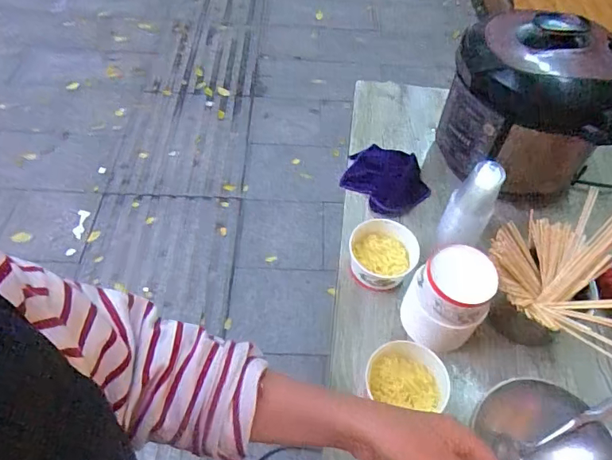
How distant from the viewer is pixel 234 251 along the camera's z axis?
1.793m

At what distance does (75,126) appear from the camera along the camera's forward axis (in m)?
2.155

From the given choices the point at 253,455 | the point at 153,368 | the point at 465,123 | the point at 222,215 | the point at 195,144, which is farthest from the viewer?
the point at 195,144

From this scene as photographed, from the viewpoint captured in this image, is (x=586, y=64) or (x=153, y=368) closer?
(x=153, y=368)

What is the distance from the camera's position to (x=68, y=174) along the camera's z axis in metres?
2.020

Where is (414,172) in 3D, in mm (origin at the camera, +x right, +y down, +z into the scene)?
(215, -114, 951)

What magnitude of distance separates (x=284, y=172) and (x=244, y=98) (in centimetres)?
51.5

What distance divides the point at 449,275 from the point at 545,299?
0.634 ft

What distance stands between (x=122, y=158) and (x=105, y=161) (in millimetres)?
82

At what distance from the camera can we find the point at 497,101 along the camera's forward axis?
29.99 inches

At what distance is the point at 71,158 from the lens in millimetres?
2075

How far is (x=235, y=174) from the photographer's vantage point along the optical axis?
2.024 meters

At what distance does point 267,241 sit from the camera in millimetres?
1806

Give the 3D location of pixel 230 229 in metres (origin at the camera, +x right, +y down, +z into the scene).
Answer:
(-0.284, -0.002, 1.825)

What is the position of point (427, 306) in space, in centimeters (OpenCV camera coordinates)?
(16.9, 10.5, 67.2)

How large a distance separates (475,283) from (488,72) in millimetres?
350

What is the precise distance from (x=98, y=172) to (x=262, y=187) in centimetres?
68.9

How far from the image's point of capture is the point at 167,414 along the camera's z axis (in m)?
0.383

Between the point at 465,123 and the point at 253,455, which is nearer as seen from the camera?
the point at 465,123

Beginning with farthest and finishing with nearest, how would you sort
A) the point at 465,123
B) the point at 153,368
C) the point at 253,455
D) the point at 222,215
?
the point at 222,215, the point at 253,455, the point at 465,123, the point at 153,368

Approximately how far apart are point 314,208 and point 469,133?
109.2 cm

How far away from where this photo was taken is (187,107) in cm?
233.5

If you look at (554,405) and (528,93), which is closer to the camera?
(554,405)
